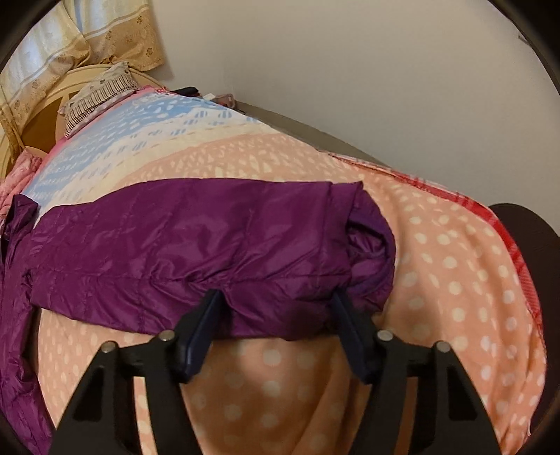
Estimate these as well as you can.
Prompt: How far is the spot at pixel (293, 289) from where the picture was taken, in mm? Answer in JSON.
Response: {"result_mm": 103}

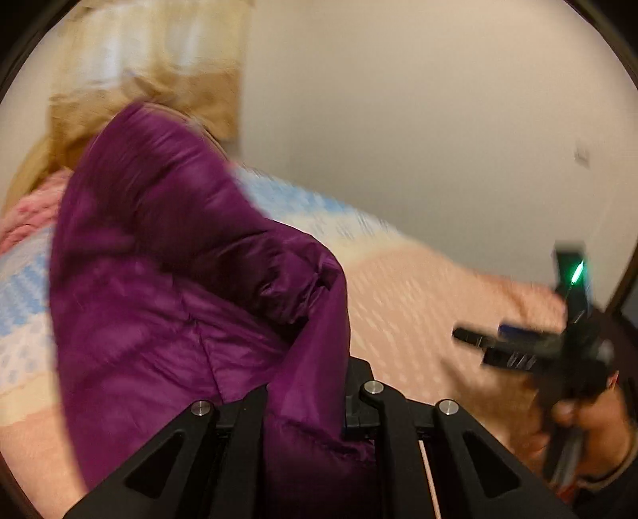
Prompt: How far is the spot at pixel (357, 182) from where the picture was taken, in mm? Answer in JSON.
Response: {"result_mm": 1452}

